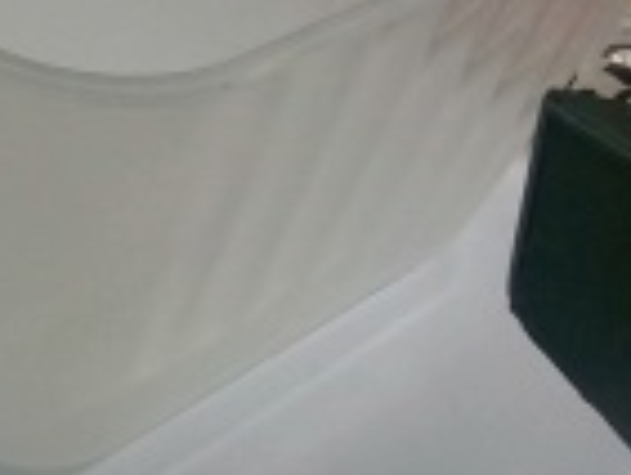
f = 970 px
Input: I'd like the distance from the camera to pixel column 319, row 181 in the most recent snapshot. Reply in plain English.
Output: The range from the camera to pixel column 319, row 181 in the most recent snapshot is 13.4 centimetres.
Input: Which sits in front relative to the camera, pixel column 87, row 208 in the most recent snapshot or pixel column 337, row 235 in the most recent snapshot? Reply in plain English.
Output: Of pixel column 87, row 208 in the most recent snapshot and pixel column 337, row 235 in the most recent snapshot, nearest the camera position is pixel column 87, row 208 in the most recent snapshot.
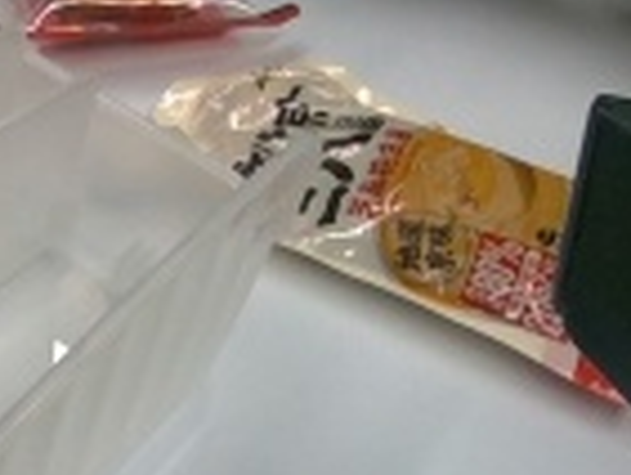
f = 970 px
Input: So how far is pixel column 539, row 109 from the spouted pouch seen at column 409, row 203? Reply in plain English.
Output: A string stretched from pixel column 539, row 109 to the spouted pouch seen at column 409, row 203 would measure 11.0 centimetres.
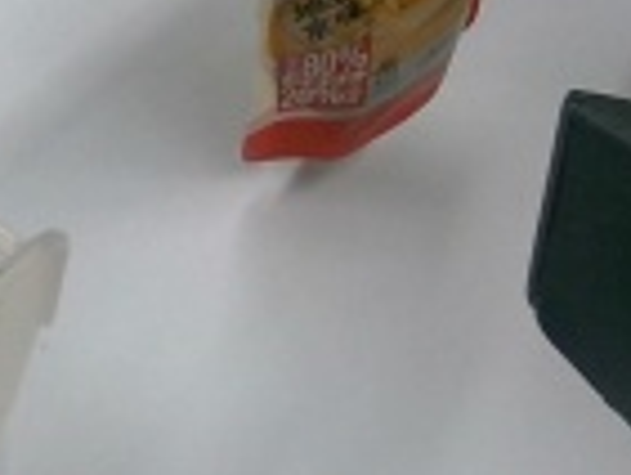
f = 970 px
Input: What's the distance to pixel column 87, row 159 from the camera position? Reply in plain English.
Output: The z-distance from the camera to pixel column 87, row 159 is 28.0 centimetres.
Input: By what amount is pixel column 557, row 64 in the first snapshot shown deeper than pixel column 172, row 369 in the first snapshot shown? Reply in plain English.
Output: The camera's distance to pixel column 557, row 64 in the first snapshot shown is greater than its distance to pixel column 172, row 369 in the first snapshot shown by 2.4 centimetres.
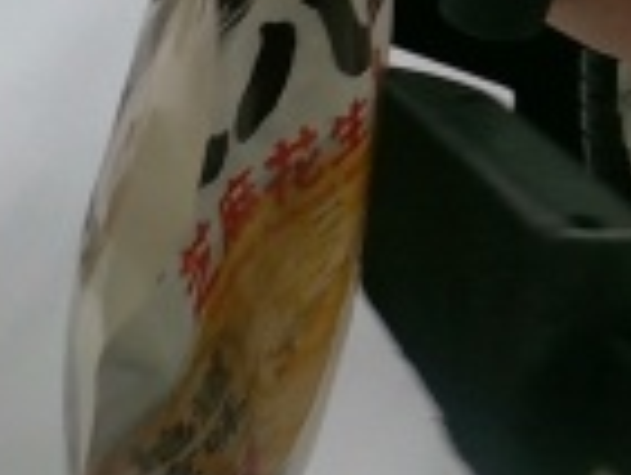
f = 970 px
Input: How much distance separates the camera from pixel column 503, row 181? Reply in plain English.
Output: The z-distance from the camera to pixel column 503, row 181 is 9.1 centimetres.
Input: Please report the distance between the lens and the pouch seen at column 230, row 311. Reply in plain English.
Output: Looking through the camera, the pouch seen at column 230, row 311 is about 10.6 centimetres away.
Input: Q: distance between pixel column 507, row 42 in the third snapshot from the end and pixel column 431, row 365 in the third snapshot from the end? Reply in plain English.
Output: Measured in 3D, the distance from pixel column 507, row 42 in the third snapshot from the end to pixel column 431, row 365 in the third snapshot from the end is 18.6 centimetres.
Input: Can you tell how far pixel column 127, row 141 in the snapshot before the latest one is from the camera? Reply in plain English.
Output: The range from the camera to pixel column 127, row 141 in the snapshot before the latest one is 29.1 centimetres.
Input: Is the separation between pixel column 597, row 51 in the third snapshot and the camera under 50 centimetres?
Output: Yes
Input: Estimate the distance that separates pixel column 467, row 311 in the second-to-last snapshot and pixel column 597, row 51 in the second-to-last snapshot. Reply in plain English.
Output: Straight-line distance, pixel column 467, row 311 in the second-to-last snapshot to pixel column 597, row 51 in the second-to-last snapshot: 15.6 centimetres.
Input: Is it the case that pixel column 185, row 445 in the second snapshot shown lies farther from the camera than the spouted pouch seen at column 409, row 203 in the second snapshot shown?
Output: No
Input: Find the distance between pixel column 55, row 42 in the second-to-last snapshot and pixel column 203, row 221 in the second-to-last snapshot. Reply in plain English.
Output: The 3D distance between pixel column 55, row 42 in the second-to-last snapshot and pixel column 203, row 221 in the second-to-last snapshot comes to 8.5 centimetres.
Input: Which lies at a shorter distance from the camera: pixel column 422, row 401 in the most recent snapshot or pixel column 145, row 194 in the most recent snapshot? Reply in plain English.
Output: Comparing pixel column 422, row 401 in the most recent snapshot and pixel column 145, row 194 in the most recent snapshot, the smaller distance from the camera belongs to pixel column 145, row 194 in the most recent snapshot.
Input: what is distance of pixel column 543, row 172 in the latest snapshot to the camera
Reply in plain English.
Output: The distance between the lens and pixel column 543, row 172 in the latest snapshot is 9.3 centimetres.
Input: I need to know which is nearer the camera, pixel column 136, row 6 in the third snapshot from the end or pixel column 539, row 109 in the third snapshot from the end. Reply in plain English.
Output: Between pixel column 136, row 6 in the third snapshot from the end and pixel column 539, row 109 in the third snapshot from the end, the one more in the foreground is pixel column 136, row 6 in the third snapshot from the end.
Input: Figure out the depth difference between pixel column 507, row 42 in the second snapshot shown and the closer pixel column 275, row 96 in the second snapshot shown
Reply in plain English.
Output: Along the optical axis, pixel column 507, row 42 in the second snapshot shown is offset behind pixel column 275, row 96 in the second snapshot shown by 8.8 centimetres.
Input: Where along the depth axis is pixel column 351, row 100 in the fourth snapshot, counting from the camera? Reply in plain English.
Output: Looking through the camera, pixel column 351, row 100 in the fourth snapshot is about 9.8 centimetres away.
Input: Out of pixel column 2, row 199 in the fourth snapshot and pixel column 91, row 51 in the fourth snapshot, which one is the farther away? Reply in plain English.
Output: Of pixel column 2, row 199 in the fourth snapshot and pixel column 91, row 51 in the fourth snapshot, the one sitting further away is pixel column 91, row 51 in the fourth snapshot.
